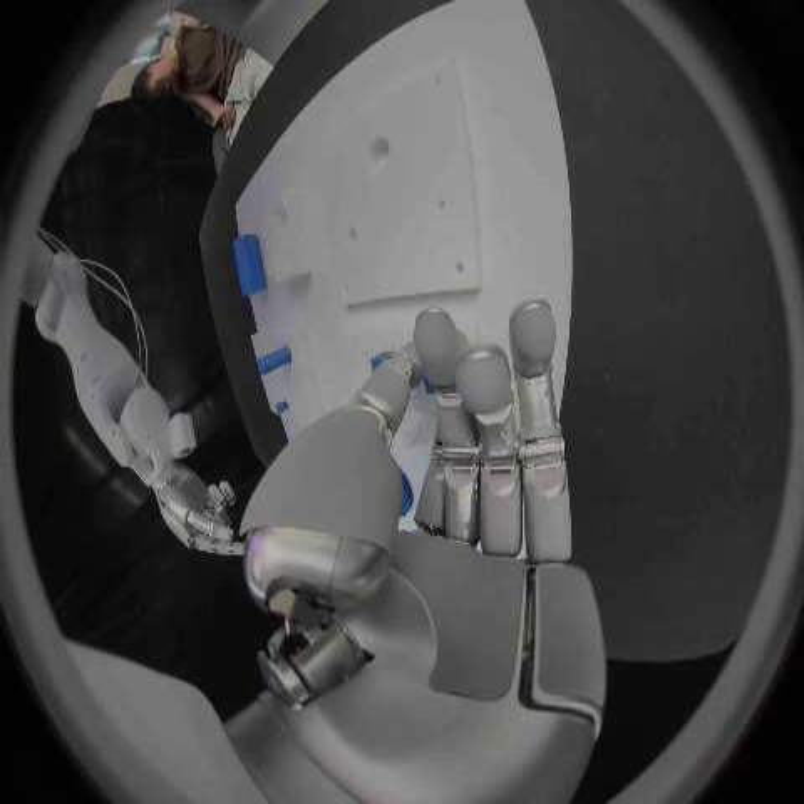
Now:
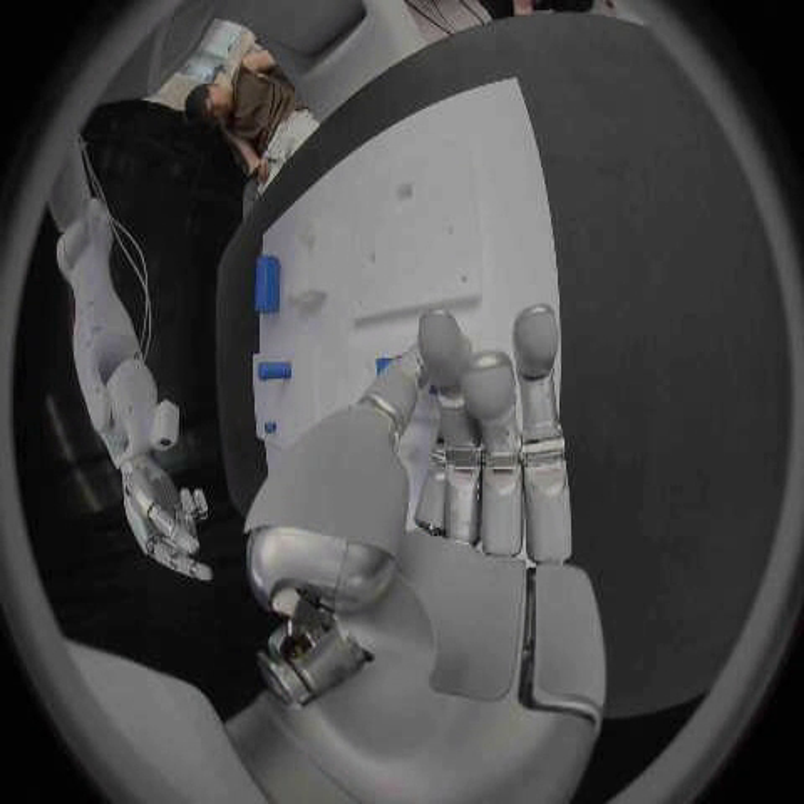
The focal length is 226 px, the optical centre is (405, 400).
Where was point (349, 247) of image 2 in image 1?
[326, 221]
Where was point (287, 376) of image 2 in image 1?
[287, 360]
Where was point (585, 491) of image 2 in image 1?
[583, 482]
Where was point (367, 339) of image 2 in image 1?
[361, 325]
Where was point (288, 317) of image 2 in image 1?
[278, 298]
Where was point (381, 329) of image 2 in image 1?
[373, 315]
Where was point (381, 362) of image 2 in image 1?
[377, 363]
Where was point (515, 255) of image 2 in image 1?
[522, 234]
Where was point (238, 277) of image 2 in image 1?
[221, 252]
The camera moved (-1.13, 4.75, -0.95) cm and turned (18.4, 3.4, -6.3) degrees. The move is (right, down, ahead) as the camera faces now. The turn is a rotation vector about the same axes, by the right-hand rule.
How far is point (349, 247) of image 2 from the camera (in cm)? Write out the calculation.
Same point in image 1: (326, 221)
Lens distortion: too large to triangulate
Estimated depth: about 19.5 cm
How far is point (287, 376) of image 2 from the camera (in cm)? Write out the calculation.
Same point in image 1: (287, 360)
Lens distortion: too large to triangulate
Estimated depth: about 23.7 cm
